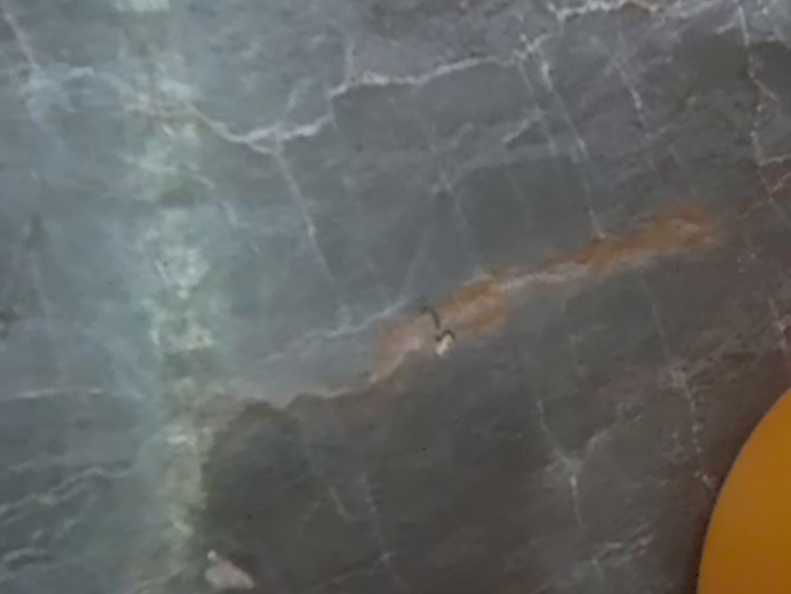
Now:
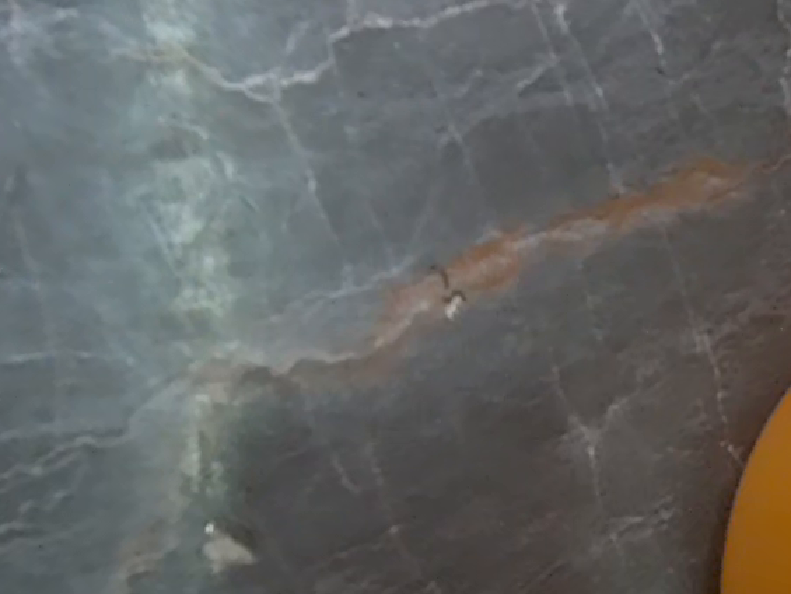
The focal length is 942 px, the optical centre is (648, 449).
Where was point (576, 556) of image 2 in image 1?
[558, 581]
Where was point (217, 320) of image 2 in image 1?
[221, 357]
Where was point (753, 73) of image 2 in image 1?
[726, 126]
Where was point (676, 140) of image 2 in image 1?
[654, 189]
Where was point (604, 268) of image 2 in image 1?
[585, 308]
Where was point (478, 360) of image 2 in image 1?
[466, 395]
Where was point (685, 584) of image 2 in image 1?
out of view
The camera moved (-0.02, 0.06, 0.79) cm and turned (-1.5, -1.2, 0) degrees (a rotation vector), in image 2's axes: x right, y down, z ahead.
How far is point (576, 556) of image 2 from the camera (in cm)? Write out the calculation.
In image 1: (558, 581)
Lens distortion: small, but non-square pixels can throw off triangulation
Depth by eye ≈ 13.0 cm
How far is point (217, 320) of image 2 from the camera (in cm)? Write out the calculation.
In image 1: (221, 357)
Lens distortion: small
Corrected for the turn = (221, 357) rotated by (1.5, 1.2, 0) degrees = (243, 333)
Disparity in x = 243 − 217 = 26 px
Pixels from centre = 243 − 648 = -405 px
Depth = (focal length × move right − pixels from centre × move ahead) ÷ disparity = (942 × (-0.02) − (-405) × 0.79) ÷ 26 = (-18.84 − (-319.95)) ÷ 26 = 301.11 ÷ 26 = 11.6 cm
